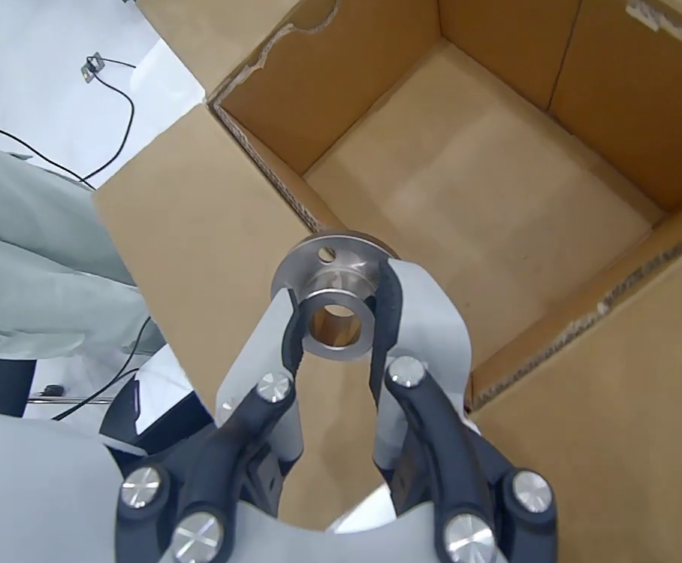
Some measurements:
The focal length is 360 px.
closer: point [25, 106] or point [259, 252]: point [259, 252]
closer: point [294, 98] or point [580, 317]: point [580, 317]
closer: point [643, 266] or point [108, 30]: point [643, 266]
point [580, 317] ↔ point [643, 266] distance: 2.0 inches
